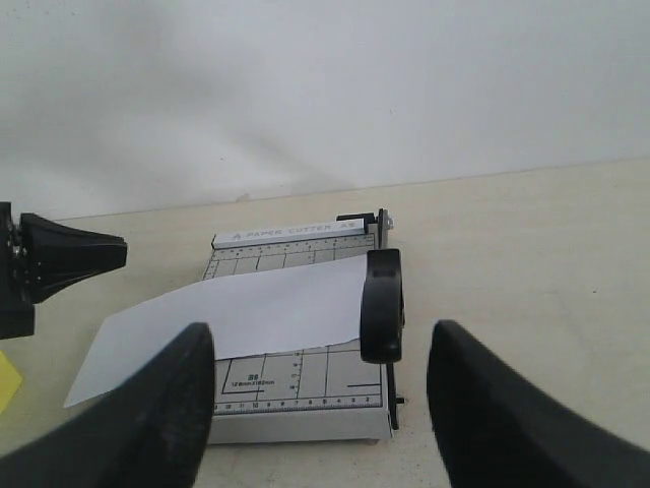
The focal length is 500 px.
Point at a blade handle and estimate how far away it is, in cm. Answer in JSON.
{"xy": [384, 304], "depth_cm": 22.4}
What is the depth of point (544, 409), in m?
0.08
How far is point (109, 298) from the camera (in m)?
0.55
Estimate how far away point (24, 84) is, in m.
0.62
